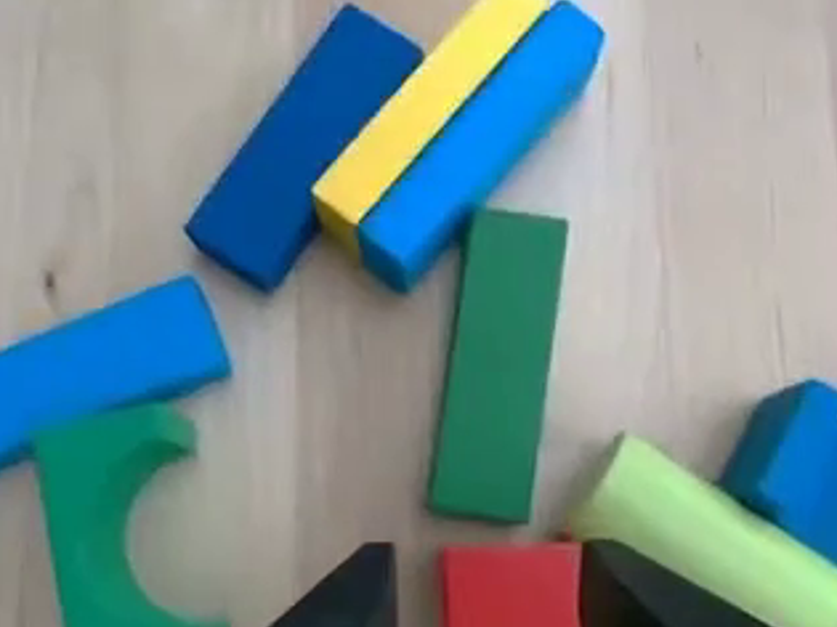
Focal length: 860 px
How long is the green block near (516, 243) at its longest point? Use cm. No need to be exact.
7 centimetres

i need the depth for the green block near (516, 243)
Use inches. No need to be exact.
8 inches

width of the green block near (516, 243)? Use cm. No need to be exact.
2 centimetres

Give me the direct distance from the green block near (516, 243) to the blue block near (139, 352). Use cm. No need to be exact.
9 centimetres

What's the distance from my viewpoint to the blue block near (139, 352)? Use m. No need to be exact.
0.21 metres

